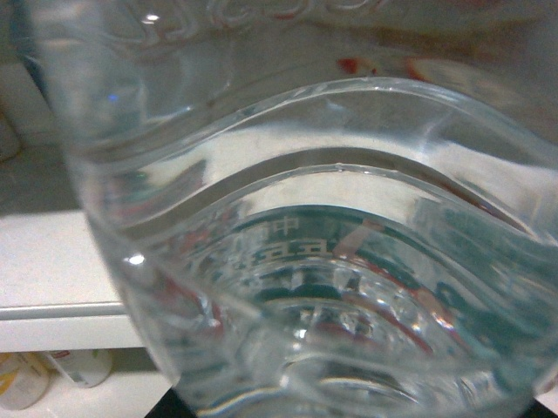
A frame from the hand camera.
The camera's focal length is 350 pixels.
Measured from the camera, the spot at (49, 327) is 26.9cm away.
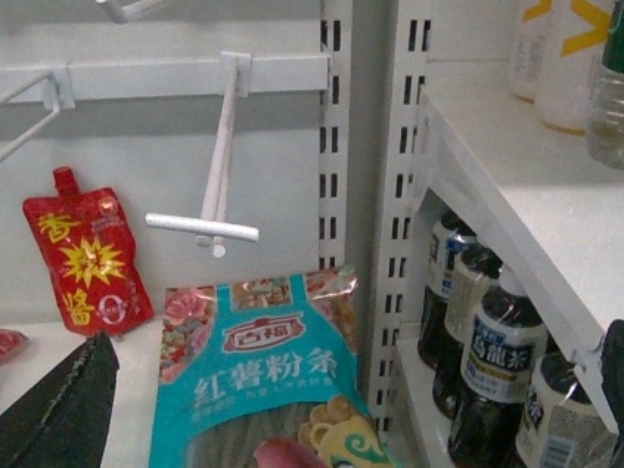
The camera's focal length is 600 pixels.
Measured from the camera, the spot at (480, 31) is 52.2cm away.
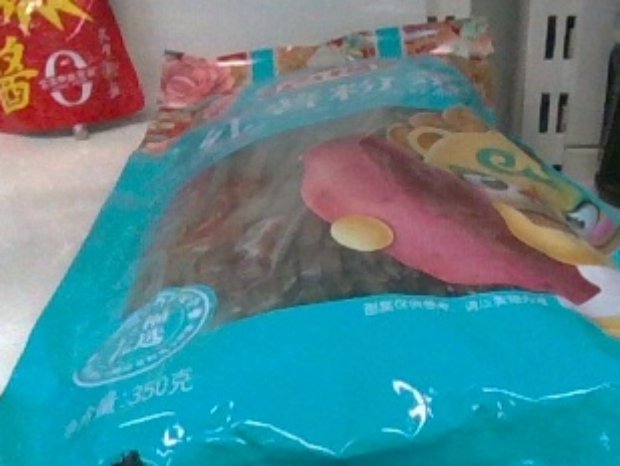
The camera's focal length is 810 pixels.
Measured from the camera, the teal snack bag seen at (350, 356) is 20.0cm away.
